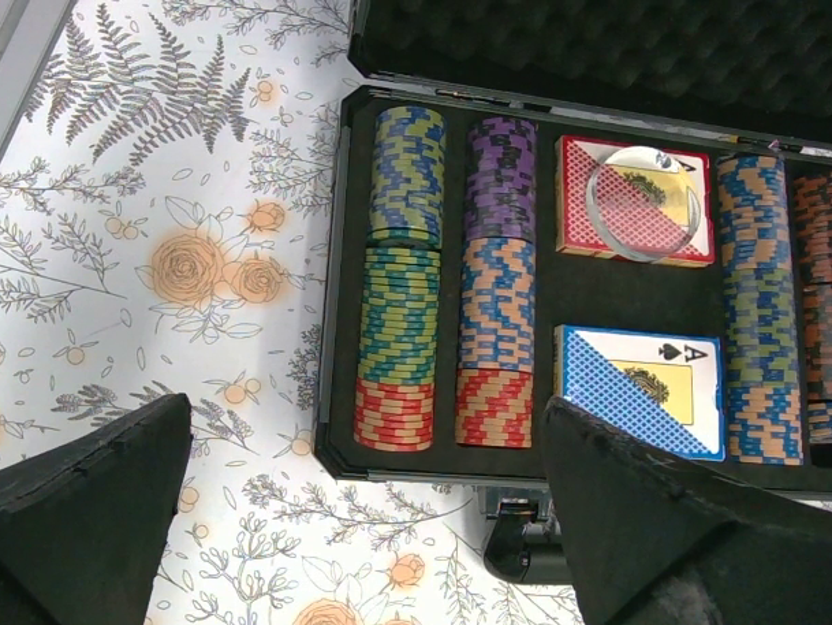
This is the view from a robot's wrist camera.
* **axial distance tip to the case at pixel x=752, y=71:** 0.241 metres
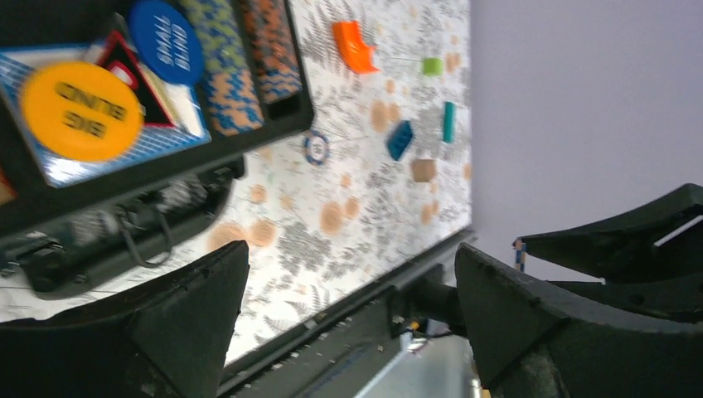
* **axial distance tip to the orange disc at pixel x=81, y=108:** 0.064 metres
